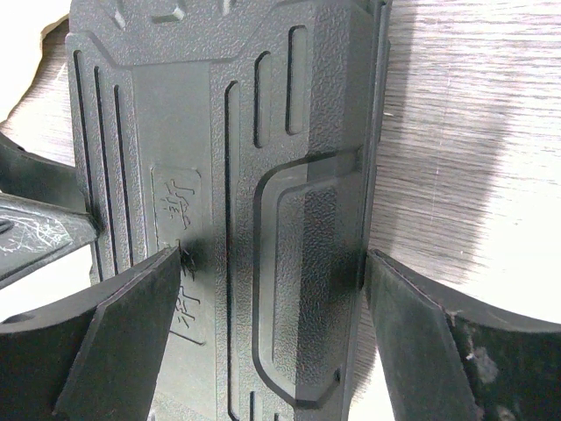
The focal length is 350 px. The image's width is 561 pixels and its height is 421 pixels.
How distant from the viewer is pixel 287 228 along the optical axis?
0.360 feet

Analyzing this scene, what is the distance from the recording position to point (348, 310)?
0.417ft

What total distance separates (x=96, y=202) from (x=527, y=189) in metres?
0.189

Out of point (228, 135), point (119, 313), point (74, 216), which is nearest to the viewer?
point (119, 313)

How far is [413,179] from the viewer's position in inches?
6.16

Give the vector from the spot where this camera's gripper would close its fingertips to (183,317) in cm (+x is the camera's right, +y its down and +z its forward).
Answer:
(-3.8, 2.7, 0.0)

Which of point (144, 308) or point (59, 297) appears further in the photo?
point (59, 297)

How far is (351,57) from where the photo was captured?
95 millimetres

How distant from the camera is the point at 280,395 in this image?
129mm

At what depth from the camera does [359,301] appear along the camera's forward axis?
13.8cm

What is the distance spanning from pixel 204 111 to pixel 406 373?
105 mm

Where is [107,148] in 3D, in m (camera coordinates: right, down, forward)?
(-0.075, -0.029, 0.153)

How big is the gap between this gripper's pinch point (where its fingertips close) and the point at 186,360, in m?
0.062

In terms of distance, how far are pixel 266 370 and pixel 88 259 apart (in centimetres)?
24.0

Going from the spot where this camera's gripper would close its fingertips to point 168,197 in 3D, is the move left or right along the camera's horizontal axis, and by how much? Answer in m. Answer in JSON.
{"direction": "left", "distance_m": 0.041}

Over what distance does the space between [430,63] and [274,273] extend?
108 millimetres

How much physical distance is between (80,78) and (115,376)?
0.424 ft

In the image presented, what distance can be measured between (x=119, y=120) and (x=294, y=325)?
110 millimetres

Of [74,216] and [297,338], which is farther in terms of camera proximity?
[74,216]

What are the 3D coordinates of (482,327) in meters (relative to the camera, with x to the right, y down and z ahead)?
(0.039, 0.021, 0.064)

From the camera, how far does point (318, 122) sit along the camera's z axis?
9.9cm

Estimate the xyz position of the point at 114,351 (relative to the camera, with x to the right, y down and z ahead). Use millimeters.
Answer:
(-42, 36, 89)

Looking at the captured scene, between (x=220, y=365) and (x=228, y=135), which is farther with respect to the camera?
(x=220, y=365)

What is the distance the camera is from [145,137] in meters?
0.139

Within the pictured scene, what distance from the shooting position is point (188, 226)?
0.136 m

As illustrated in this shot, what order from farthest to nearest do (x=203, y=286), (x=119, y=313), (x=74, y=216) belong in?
1. (x=74, y=216)
2. (x=203, y=286)
3. (x=119, y=313)

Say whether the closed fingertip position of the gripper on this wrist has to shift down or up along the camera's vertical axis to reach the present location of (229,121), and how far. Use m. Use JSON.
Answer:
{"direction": "up", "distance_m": 0.048}
